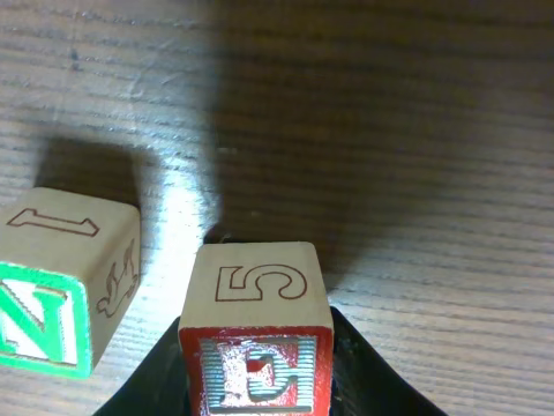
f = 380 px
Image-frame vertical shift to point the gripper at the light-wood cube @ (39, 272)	up
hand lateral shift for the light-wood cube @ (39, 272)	left by 4 cm
